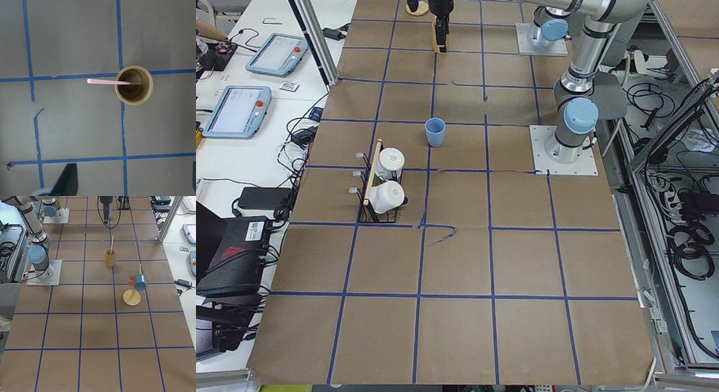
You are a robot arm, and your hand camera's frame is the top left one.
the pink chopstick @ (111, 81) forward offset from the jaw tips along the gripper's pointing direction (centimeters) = 21
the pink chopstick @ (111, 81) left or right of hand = left
